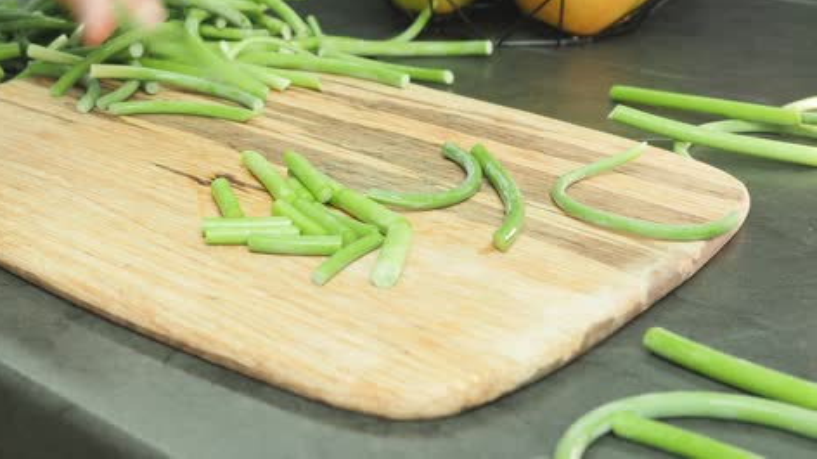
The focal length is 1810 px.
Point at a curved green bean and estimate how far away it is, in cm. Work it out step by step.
Location: (627, 220)
Edges: (554, 184), (733, 229)
Span in pixels = √((733 − 554)² + (229 − 184)²) = 185 px
Physical span ≈ 7.1 cm
Depth = focal length × physical span ÷ span in pixels = 1810 × 7.1 ÷ 185 = 69.5 cm
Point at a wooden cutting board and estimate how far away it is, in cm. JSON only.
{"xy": [272, 307], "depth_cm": 65.0}
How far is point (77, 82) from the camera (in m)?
0.864
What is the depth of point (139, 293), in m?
0.656
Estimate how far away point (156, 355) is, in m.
0.640
